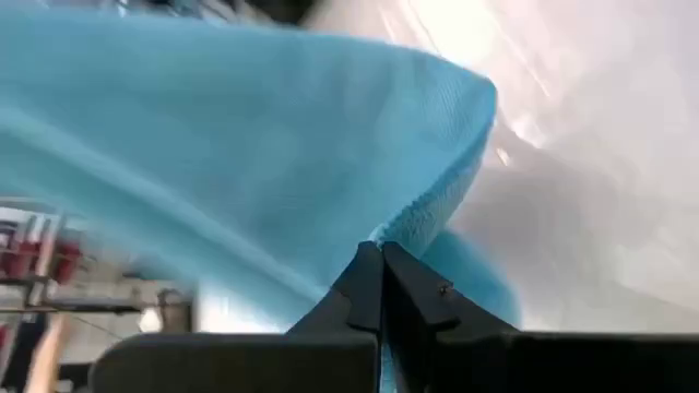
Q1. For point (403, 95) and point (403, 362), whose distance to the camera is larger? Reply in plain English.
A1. Out of point (403, 95) and point (403, 362), the one further from the camera is point (403, 95).

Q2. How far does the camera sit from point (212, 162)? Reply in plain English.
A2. The photo places point (212, 162) at a depth of 156 mm.

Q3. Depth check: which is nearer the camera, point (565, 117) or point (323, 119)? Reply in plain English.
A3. Of the two, point (565, 117) and point (323, 119), the one nearest the camera is point (323, 119).

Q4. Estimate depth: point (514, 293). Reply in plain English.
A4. Judging by eye, point (514, 293) is 208 mm from the camera.

